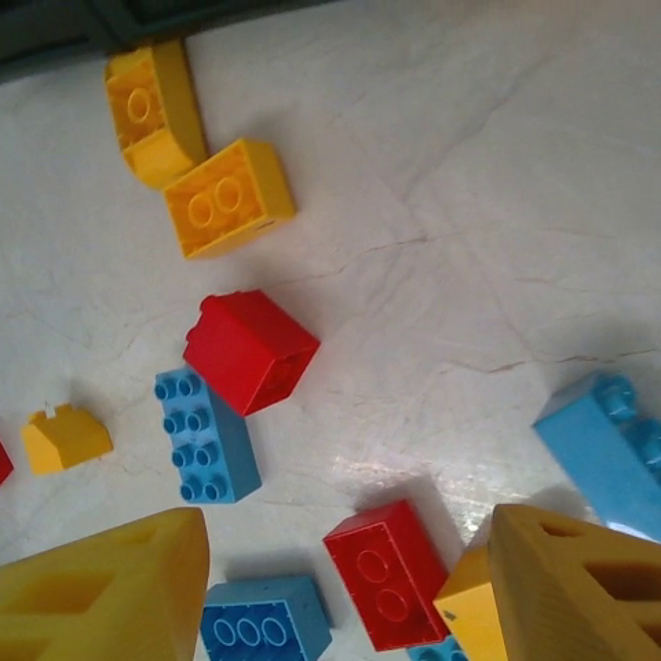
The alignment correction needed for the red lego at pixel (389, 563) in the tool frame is 1.7 centimeters right and 9.4 centimeters down.
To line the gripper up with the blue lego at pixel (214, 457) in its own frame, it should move 5.7 centimeters left and 8.3 centimeters down.
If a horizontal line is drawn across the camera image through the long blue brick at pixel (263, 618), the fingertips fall above it.
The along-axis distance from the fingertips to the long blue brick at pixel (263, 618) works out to 9.3 centimeters.
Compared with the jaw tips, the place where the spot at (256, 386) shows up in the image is higher.
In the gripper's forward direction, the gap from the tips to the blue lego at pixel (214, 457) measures 12.2 centimeters.
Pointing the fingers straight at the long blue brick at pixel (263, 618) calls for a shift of 3.5 centimeters left and 15.1 centimeters down.
